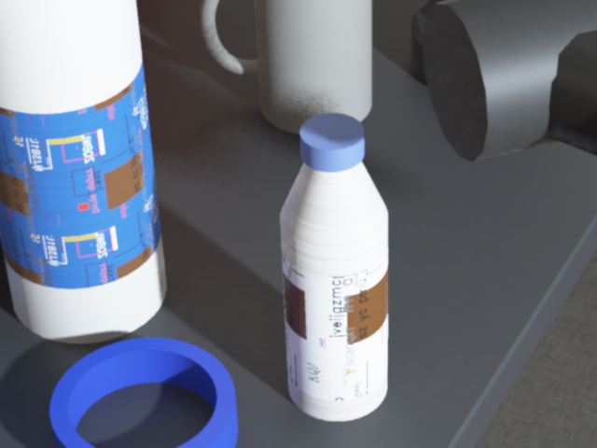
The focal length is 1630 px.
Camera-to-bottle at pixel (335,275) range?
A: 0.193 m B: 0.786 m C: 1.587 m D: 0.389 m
B
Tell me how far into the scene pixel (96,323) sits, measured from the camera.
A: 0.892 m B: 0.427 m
A
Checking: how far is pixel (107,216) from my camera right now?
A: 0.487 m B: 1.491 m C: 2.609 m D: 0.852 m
D
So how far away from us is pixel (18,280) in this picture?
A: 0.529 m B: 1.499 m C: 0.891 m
C
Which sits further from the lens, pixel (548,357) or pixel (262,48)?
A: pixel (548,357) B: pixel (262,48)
A
